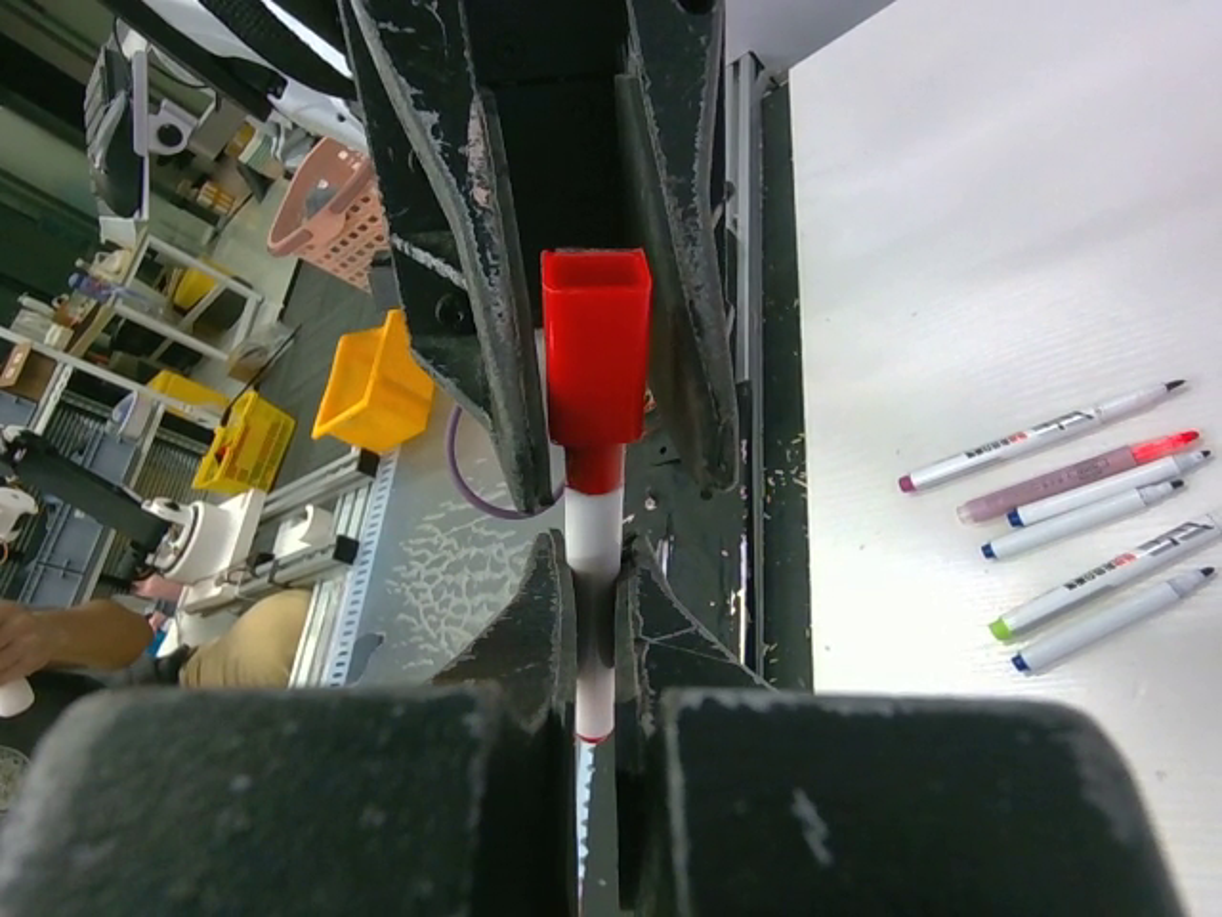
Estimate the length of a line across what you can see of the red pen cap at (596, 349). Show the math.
Actual size ≈ 1.2 cm
Edge pixels: (547, 349), (648, 349)
Size in pixels = 648 - 547 = 101 px
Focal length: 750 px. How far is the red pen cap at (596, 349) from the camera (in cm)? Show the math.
Distance from the camera = focal length * actual size / size in pixels = 750 * 1.2 / 101 = 8.9 cm
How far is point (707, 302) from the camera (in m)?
0.099
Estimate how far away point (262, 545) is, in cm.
99.3
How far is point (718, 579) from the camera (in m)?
0.476
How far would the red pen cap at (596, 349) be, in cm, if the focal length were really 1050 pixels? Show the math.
Distance from the camera = focal length * actual size / size in pixels = 1050 * 1.2 / 101 = 12.5 cm
